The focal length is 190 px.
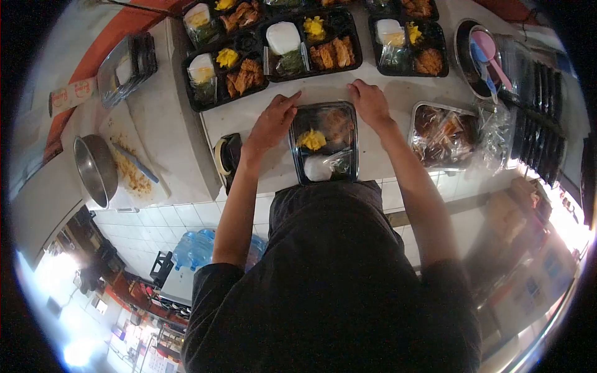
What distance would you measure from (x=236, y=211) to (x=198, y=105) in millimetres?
337

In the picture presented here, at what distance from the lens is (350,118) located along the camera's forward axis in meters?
0.446

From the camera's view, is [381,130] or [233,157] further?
[233,157]

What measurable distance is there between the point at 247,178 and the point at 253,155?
5.0 centimetres

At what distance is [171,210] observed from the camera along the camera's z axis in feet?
5.899

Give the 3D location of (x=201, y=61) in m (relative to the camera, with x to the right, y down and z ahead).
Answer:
(-0.260, -0.307, 0.366)

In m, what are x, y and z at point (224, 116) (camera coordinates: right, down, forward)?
(-0.227, -0.187, 0.495)

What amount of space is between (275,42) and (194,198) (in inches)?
23.05

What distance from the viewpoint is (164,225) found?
1.945m

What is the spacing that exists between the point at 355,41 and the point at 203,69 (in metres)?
0.386

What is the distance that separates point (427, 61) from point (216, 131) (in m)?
0.630

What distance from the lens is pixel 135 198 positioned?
647mm

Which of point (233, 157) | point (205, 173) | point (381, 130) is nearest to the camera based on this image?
point (381, 130)

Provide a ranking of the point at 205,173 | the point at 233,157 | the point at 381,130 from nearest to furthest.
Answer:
the point at 381,130
the point at 233,157
the point at 205,173

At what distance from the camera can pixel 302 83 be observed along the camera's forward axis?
17.34 inches

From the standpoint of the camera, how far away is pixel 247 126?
50.9 centimetres

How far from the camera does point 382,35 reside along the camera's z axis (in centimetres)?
33.0

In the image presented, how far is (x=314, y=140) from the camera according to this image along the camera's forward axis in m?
0.493

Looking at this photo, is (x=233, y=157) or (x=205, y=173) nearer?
(x=233, y=157)

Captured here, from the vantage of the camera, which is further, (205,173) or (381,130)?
(205,173)

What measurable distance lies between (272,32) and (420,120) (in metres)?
0.437

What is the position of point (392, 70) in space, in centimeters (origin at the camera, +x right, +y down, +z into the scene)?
(22.6, -28.1, 38.8)

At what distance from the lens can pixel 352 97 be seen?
41.4 cm
